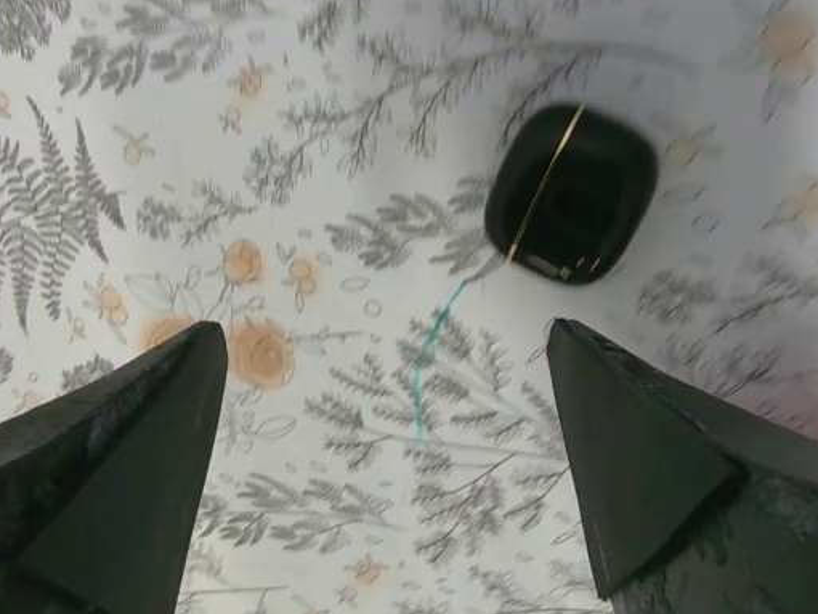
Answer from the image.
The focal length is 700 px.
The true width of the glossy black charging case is 4.4 cm.
